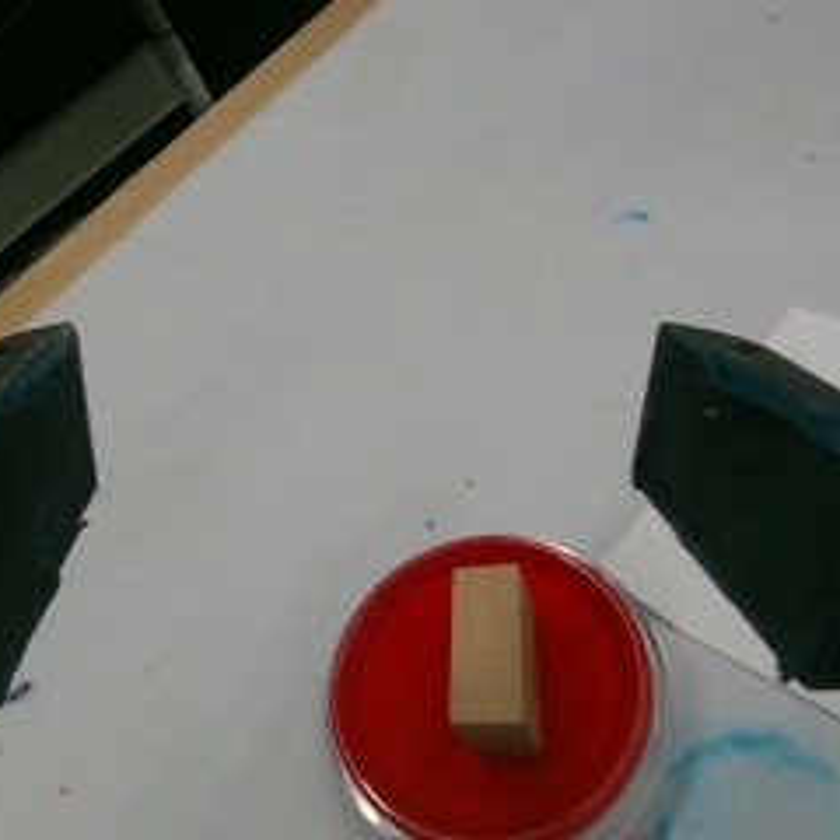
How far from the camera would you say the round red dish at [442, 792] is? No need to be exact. Relative to the camera, the round red dish at [442, 792] sits at a depth of 166 millimetres.
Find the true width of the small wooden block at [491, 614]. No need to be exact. The breadth of the small wooden block at [491, 614] is about 17 millimetres.
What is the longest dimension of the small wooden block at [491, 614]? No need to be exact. Physically, the small wooden block at [491, 614] is about 38 millimetres in length.
